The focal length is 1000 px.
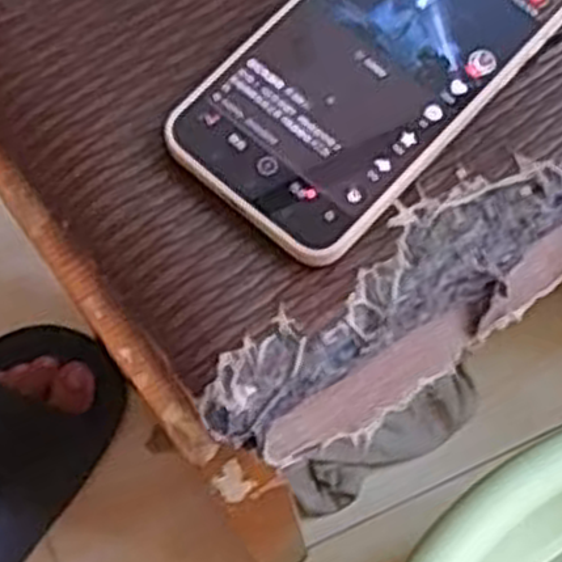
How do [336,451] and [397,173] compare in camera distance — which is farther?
[336,451]

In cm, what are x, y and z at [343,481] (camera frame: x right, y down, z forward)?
(4.6, 14.6, 71.5)

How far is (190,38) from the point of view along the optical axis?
0.39 meters

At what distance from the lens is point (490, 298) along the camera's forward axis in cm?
36.9

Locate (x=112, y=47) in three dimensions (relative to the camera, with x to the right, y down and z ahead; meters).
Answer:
(-0.062, -0.086, 0.385)

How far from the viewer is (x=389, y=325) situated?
0.35 meters

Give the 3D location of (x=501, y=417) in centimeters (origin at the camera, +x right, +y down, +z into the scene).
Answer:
(16.8, 10.4, 74.5)

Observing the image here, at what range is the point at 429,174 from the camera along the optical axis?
0.36m

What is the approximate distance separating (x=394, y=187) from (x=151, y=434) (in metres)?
0.45

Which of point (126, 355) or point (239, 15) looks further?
point (239, 15)

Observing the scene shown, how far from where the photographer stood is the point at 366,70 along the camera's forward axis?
1.197 feet

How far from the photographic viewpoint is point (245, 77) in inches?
14.42

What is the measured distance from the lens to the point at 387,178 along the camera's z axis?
34.8cm

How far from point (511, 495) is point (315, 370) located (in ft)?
0.87

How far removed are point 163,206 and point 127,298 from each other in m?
0.04

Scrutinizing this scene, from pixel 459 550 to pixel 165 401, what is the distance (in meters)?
0.27

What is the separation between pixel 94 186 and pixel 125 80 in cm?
4.4

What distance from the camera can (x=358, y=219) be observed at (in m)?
0.34

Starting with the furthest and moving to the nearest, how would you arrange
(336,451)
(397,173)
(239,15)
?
(336,451)
(239,15)
(397,173)

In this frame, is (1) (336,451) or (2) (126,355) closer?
(2) (126,355)

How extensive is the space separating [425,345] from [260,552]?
389 mm

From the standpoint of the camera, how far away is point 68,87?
1.249 feet

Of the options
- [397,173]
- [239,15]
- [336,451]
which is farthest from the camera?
[336,451]
